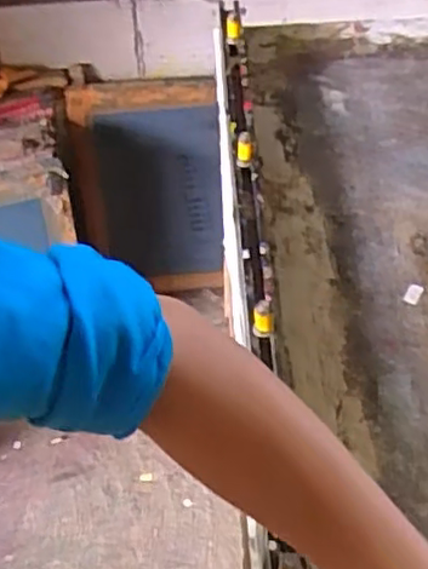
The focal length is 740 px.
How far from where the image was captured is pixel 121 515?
1362 millimetres

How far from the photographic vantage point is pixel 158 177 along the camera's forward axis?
1.495 meters

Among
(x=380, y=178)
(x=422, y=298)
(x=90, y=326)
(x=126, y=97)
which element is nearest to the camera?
(x=90, y=326)

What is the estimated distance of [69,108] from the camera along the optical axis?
1.447 metres

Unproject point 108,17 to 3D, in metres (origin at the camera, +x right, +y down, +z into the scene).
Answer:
(-0.190, -0.477, 1.388)

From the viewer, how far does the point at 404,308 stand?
669mm

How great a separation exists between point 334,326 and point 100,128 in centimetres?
92.5

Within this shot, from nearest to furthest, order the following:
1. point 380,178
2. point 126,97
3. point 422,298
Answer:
point 422,298 → point 380,178 → point 126,97

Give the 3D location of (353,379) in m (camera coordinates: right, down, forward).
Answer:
(0.118, 0.081, 0.624)

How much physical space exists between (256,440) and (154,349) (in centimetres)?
6.3

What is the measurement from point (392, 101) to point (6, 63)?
81.9 centimetres

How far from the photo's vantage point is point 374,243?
0.719 metres

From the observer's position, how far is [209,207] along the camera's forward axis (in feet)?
4.968

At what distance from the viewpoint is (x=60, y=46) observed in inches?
55.31

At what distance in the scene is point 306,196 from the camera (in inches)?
29.87

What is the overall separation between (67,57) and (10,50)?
0.335ft

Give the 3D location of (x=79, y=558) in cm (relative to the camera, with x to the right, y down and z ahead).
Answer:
(-24.4, 49.9, 131.3)

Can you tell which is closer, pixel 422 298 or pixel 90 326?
pixel 90 326

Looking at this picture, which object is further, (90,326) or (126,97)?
(126,97)

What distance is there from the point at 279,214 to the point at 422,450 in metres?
0.286

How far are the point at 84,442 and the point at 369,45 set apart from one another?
0.907 m

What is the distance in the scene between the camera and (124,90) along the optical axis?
4.727ft
